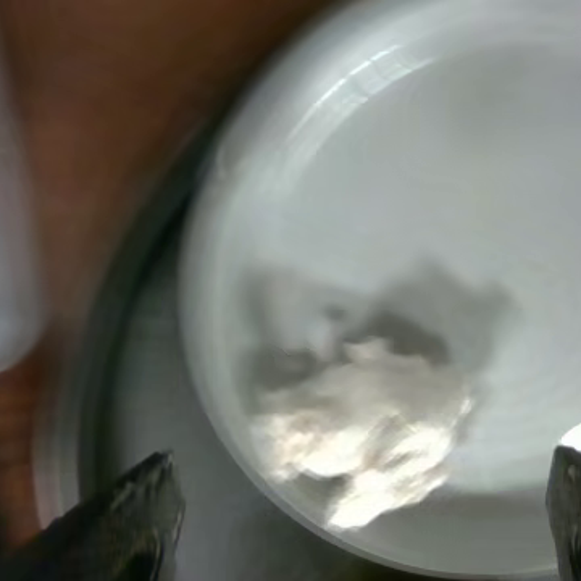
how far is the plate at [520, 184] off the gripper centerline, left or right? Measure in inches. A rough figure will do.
2 in to the right
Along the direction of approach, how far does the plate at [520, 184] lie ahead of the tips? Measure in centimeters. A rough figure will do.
10 cm
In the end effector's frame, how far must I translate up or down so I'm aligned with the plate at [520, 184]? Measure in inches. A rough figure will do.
1 in up
